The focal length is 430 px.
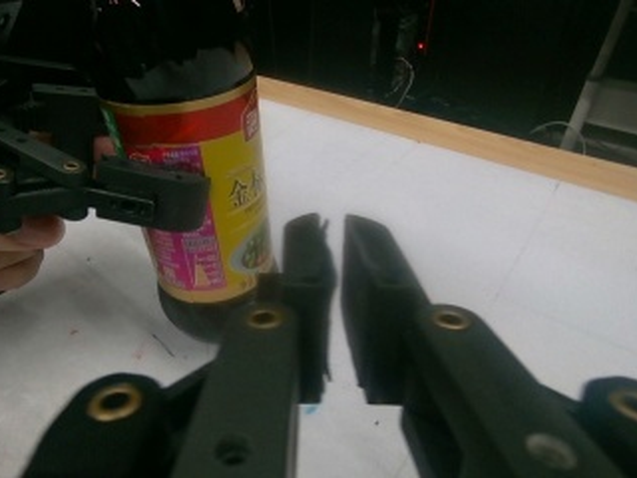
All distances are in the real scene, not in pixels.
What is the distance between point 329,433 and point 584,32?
1.573 meters

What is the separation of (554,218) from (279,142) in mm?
236

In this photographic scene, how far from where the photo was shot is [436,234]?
0.301 meters

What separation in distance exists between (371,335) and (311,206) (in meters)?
0.249

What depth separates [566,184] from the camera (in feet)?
1.153

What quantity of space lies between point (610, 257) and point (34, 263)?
1.085 feet

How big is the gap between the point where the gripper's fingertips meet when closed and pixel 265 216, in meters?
0.091

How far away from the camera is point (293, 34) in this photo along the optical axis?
139.0 cm

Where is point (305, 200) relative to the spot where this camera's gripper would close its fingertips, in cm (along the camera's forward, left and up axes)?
(21.8, 1.4, 3.6)

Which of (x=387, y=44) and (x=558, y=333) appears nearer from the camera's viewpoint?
(x=558, y=333)

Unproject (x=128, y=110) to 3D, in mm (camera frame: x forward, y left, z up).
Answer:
(142, 64, 43)

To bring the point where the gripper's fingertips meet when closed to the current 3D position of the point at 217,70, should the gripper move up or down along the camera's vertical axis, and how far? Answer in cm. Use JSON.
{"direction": "up", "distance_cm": 6.3}

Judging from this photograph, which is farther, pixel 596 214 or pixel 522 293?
pixel 596 214

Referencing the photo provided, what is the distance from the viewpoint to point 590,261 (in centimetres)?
28.0

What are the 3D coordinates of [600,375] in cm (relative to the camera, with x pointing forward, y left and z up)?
(21.7, -13.7, -6.7)

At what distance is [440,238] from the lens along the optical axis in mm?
297

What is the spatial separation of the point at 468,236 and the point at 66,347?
0.255 meters

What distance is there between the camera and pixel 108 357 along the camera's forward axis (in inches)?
8.65

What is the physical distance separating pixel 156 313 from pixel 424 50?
1.943 m

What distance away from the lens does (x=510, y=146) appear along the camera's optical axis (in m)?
0.438

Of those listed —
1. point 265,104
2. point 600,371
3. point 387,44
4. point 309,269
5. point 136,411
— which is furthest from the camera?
point 387,44

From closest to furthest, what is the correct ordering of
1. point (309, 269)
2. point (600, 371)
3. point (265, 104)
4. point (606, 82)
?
point (309, 269) < point (600, 371) < point (265, 104) < point (606, 82)

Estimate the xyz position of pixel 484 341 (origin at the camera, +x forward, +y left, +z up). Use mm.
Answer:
(66, -25, -15)

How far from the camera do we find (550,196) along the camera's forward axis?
0.338m

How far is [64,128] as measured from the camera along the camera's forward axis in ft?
0.582

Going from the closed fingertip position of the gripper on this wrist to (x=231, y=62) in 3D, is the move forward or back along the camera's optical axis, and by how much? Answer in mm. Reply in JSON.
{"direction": "forward", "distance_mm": 34}

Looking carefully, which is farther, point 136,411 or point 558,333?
point 558,333
